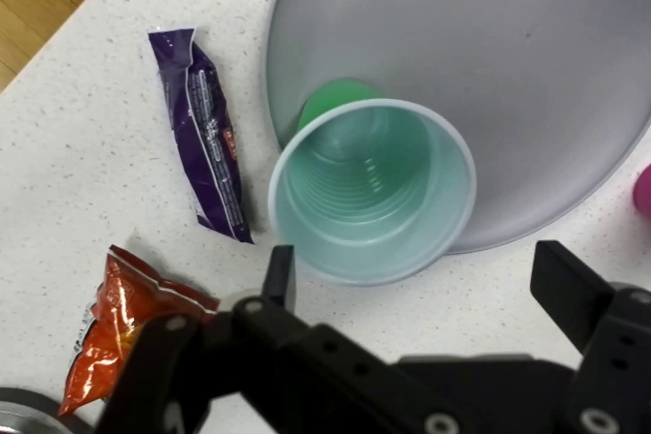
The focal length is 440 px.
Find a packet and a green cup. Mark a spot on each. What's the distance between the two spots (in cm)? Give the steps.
Packet: at (196, 102), depth ≈ 25.9 cm
Green cup: at (371, 192), depth ≈ 26.9 cm
Gap across the image ≈ 11.6 cm
Depth gap = 26.9 - 25.9 = 1.0 cm
Distance = √(gap across the image² + depth gap²) = √(11.6² + 1.0²) = 11.6 cm
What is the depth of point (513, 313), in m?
0.403
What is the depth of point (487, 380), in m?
0.086
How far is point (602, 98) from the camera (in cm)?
30.3
